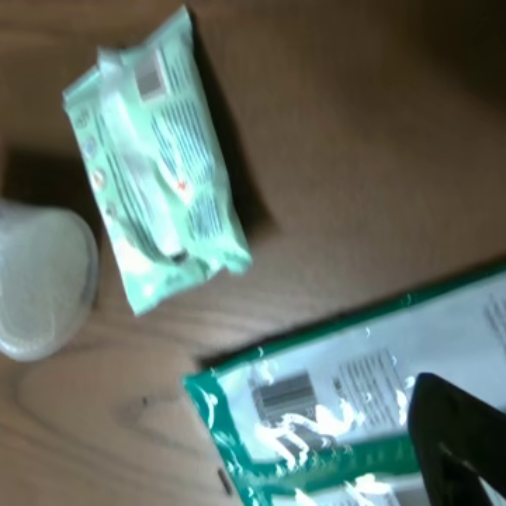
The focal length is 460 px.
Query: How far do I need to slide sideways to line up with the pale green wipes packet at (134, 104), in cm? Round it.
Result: Left: 3 centimetres.
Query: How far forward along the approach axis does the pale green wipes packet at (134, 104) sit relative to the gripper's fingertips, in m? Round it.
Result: 0.16 metres.
